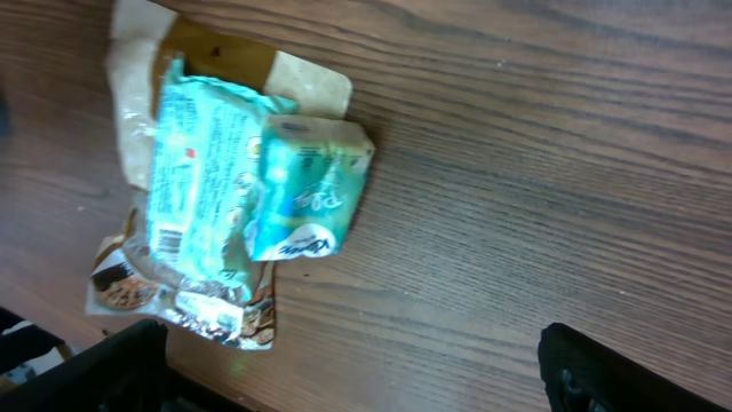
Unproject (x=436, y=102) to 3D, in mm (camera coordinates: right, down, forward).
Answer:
(35, -48, 175)

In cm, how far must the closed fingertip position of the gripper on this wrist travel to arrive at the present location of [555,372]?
4.7

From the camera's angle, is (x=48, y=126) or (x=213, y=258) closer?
(x=213, y=258)

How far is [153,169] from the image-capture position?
207 mm

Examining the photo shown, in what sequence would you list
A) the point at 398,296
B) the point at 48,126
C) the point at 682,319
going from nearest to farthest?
the point at 682,319 → the point at 398,296 → the point at 48,126

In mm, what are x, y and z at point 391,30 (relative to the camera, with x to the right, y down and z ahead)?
(13, -80, 170)

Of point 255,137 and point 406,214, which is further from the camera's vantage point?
point 406,214

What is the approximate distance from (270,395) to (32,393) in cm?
30.9

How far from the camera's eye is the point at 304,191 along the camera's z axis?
0.175 meters

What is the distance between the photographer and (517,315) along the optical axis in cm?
20.3

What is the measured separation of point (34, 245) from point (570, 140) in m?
0.517

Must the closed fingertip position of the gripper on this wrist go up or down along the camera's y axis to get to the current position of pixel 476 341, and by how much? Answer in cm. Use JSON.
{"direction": "down", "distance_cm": 4.7}

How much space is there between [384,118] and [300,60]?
0.054m

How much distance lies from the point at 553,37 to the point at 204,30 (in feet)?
0.585

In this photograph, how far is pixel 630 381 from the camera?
2.53 inches

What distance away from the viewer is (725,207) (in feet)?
0.485

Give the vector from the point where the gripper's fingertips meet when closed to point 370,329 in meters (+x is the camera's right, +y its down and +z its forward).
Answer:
(0.005, 0.050, 0.156)

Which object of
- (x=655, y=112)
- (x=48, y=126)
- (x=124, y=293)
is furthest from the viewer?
(x=48, y=126)

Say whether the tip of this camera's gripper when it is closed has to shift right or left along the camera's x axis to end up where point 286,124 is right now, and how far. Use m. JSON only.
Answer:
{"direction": "left", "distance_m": 0.034}

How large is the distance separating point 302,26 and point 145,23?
101mm

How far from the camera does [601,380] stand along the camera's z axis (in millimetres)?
71

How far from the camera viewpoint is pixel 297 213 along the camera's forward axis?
0.181 m

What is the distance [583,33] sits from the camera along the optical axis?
0.470 ft

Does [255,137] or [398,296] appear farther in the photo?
[398,296]

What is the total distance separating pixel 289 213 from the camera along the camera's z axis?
17.8 cm

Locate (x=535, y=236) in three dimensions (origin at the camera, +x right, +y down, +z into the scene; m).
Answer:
(0.085, 0.016, 0.182)

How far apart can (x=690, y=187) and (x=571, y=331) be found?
11.4 cm
